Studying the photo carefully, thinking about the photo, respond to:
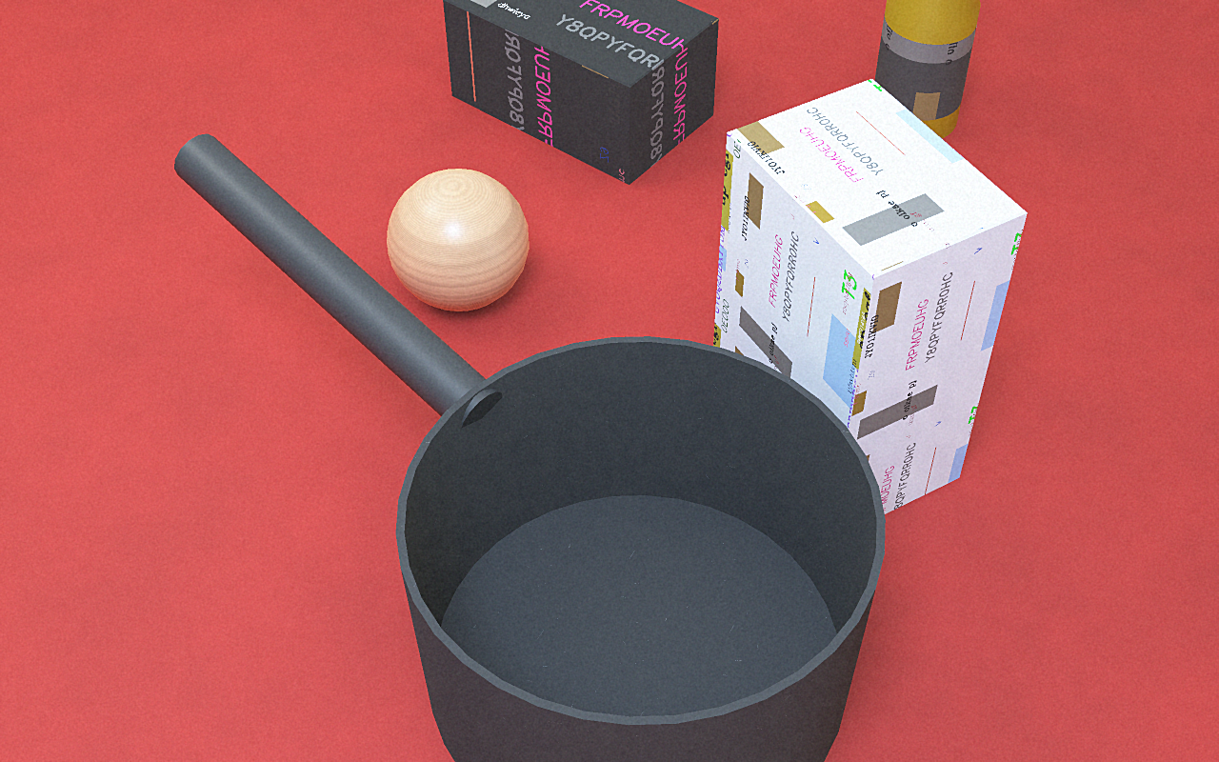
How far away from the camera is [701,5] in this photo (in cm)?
91.6

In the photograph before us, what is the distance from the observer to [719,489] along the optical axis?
0.642 m

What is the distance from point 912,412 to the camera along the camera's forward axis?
610 mm

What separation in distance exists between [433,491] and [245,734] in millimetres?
119

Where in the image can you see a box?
(868, 275)

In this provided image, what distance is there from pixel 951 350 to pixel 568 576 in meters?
0.178

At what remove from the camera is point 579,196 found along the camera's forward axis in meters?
0.797

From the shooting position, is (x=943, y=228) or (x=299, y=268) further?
(x=299, y=268)

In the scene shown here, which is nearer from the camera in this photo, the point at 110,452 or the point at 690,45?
the point at 110,452

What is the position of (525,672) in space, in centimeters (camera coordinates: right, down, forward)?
(-3.3, 11.3, 59.8)

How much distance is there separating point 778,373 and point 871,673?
12.5cm

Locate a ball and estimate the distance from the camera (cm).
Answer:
(457,239), 69.2 cm

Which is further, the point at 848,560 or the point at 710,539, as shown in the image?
the point at 710,539

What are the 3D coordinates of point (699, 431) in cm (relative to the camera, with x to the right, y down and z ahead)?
(3.6, 2.1, 62.3)

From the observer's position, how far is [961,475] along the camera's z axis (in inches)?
26.35

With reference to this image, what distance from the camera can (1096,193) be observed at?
79.7 centimetres

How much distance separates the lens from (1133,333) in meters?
0.728

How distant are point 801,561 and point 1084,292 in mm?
225

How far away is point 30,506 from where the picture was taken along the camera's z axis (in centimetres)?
66.0
